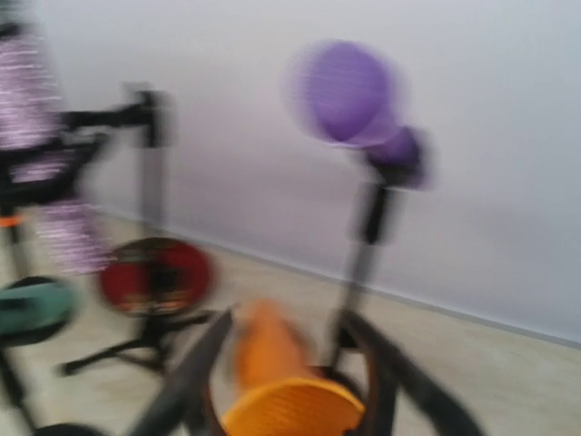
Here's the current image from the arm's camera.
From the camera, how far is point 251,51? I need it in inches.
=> around 21.9 inches
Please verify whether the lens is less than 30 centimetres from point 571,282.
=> nope
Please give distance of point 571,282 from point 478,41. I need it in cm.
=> around 34.4 centimetres
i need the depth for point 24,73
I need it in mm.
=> around 246 millimetres
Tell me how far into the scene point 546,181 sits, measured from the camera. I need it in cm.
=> around 51.5 centimetres
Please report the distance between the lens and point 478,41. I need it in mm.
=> around 470 millimetres
